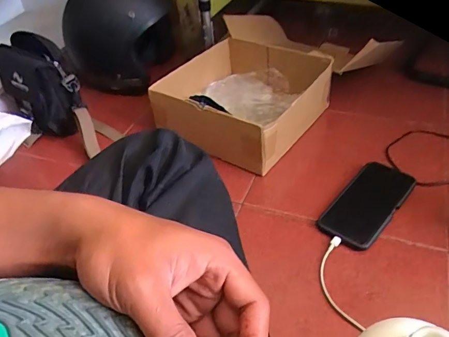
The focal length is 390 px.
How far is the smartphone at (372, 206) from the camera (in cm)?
57.5
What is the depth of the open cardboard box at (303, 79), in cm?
77.0
